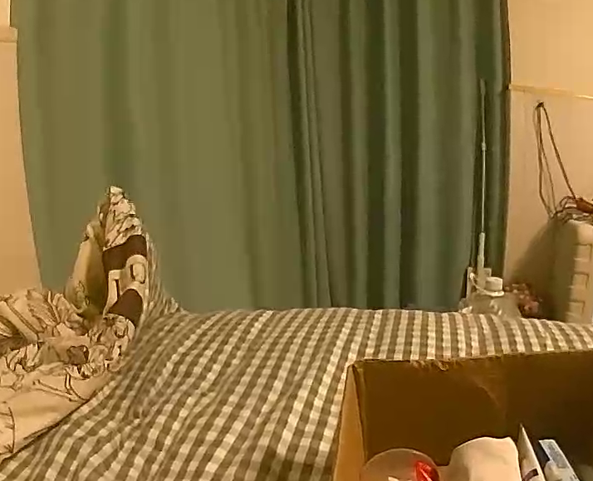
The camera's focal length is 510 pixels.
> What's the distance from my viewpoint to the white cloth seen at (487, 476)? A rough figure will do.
1 foot
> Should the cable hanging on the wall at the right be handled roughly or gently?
Gently
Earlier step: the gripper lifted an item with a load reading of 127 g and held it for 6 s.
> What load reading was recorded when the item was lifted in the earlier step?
The load reading was 127 g.
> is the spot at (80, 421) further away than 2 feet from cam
no
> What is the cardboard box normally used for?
Storing or carrying things
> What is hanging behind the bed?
Green curtains
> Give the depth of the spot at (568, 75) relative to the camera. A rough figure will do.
6 feet
